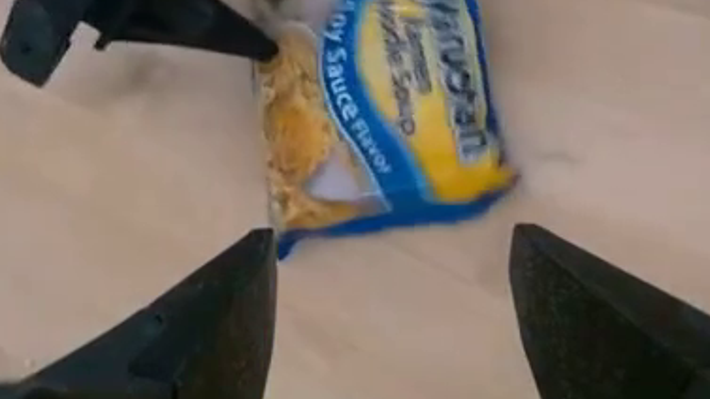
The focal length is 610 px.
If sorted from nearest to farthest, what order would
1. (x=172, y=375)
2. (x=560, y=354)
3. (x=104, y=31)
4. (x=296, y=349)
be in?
(x=172, y=375) → (x=560, y=354) → (x=104, y=31) → (x=296, y=349)

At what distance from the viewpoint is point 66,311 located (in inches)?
13.56

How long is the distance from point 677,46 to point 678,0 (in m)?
0.021

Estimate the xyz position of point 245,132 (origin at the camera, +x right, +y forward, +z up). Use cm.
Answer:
(-5.9, 32.3, 3.6)

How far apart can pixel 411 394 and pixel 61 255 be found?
0.703 ft

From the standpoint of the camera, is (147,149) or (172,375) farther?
(147,149)

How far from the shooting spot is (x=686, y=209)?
25.7 centimetres

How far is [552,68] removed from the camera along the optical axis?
0.279m

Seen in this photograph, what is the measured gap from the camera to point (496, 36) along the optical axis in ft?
0.947

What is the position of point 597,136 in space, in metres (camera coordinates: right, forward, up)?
(0.107, 0.270, 0.028)

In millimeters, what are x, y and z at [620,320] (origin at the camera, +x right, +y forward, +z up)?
(32, 75, -14)

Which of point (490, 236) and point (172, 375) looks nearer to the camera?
point (172, 375)

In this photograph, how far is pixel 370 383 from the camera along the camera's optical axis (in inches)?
11.38

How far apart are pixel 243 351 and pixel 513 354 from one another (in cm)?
21.6

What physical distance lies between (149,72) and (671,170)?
27.5 cm

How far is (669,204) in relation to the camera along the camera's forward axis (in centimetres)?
25.9

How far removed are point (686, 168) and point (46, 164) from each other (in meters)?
0.343

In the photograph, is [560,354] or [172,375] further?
[560,354]

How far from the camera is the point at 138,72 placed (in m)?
0.349

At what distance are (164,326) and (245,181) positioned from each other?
256 mm

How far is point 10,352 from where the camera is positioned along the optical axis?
1.157 ft

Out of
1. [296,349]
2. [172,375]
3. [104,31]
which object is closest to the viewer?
[172,375]

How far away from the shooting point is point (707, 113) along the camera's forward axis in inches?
10.16
